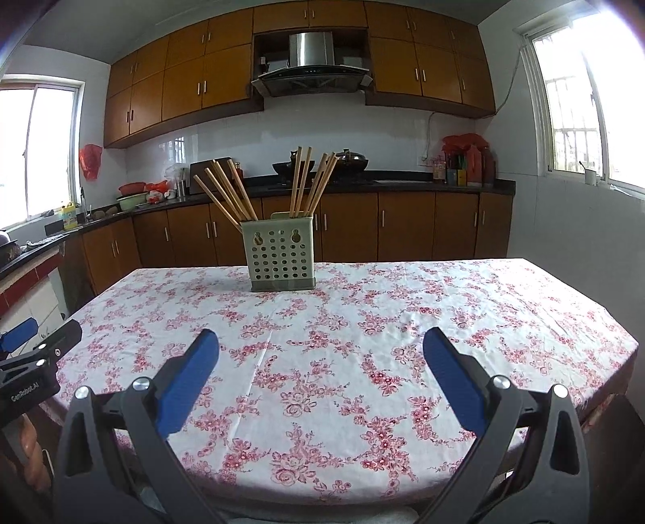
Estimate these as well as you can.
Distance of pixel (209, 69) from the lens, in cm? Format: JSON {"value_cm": 138.0}
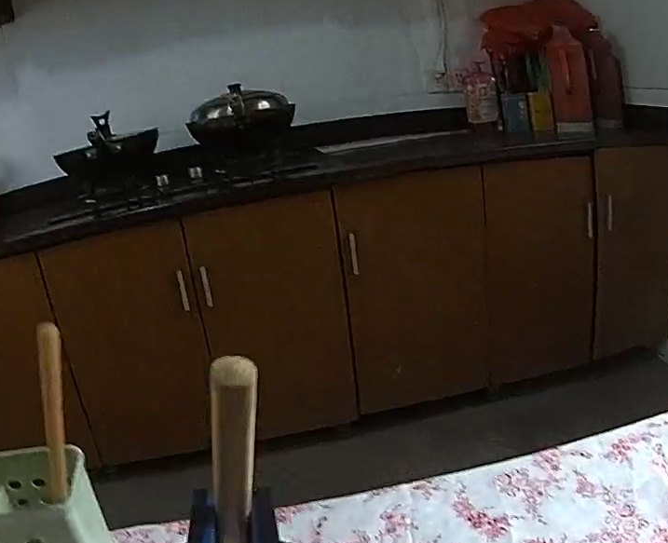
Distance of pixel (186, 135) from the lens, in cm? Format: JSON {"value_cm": 189.0}
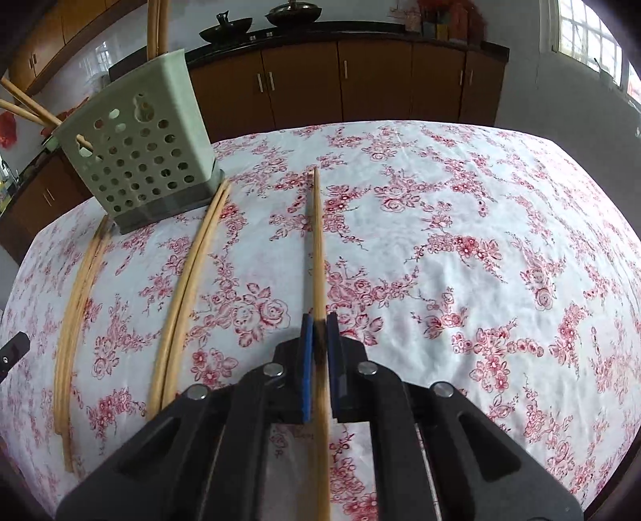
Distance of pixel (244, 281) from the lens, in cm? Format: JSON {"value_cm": 15.6}
